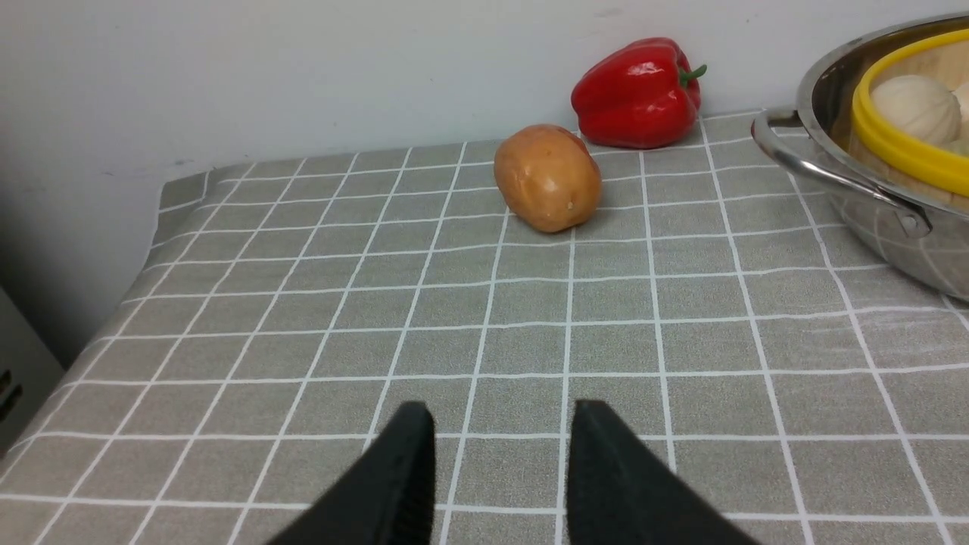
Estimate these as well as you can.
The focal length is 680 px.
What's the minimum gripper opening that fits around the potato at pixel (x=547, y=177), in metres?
0.060 metres.
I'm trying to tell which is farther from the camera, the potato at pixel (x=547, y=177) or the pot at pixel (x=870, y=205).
The potato.
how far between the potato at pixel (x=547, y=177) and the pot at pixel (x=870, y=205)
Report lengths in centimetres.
17.0 centimetres.
